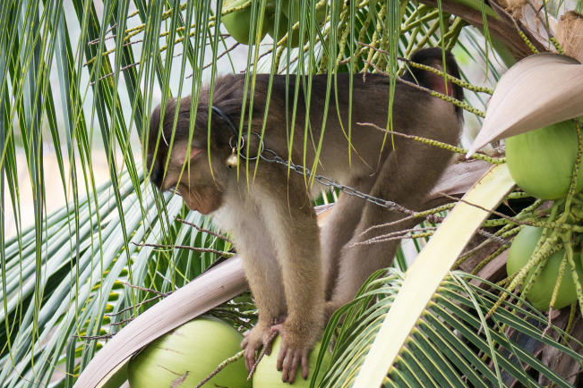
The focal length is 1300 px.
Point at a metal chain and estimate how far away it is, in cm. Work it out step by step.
Location: (319, 179)
Endpoints: (233, 145), (414, 213)
Apparent span = √((414 − 233)² + (213 − 145)²) = 193 px
Physical span ≈ 32.3 cm
Depth = focal length × physical span ÷ apparent span = 1300 × 32.3 ÷ 193 = 217.6 cm
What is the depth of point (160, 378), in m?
2.101
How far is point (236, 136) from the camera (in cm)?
269.8
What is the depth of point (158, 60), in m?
1.740
